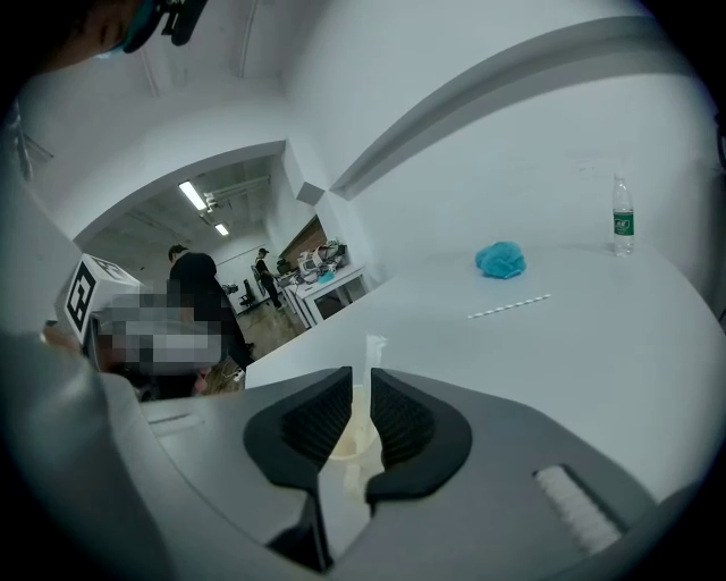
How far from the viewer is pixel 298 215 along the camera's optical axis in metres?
2.584

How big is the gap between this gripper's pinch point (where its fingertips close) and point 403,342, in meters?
0.278

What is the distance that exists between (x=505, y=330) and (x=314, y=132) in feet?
6.093

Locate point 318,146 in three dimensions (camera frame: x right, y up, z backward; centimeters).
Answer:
(-40.3, 124.3, -126.0)

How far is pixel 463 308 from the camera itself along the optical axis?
37.5cm

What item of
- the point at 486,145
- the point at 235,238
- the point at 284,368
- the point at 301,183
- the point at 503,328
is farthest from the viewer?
the point at 235,238

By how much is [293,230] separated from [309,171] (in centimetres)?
206.1

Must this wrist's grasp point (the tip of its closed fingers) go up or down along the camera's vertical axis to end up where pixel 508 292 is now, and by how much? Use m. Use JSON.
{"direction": "up", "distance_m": 0.037}

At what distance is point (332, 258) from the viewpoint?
1.483m

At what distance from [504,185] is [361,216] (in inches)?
45.20

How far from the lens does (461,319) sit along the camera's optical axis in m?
0.343

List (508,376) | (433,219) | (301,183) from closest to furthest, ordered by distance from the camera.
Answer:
(508,376) < (433,219) < (301,183)

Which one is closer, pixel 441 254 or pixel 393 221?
pixel 441 254

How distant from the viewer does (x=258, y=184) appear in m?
2.887

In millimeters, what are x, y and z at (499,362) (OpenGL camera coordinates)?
(210, -118, -210)

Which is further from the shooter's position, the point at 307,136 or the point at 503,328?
the point at 307,136

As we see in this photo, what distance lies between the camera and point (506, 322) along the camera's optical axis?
10.61 inches

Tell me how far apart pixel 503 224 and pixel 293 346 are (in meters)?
1.032

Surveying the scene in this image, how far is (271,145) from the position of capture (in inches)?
48.97

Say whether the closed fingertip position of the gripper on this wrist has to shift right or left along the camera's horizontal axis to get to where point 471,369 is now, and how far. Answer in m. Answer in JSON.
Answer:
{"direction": "right", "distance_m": 0.175}

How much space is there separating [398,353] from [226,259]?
5773mm

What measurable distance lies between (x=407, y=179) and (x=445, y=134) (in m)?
0.356

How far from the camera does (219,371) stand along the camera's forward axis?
196.7cm

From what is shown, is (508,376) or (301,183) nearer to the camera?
(508,376)

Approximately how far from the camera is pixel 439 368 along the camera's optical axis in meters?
0.257

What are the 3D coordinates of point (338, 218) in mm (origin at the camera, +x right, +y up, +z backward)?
(-227, 619, -1503)

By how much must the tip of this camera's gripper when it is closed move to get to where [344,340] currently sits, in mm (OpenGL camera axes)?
(-45, -97, -343)
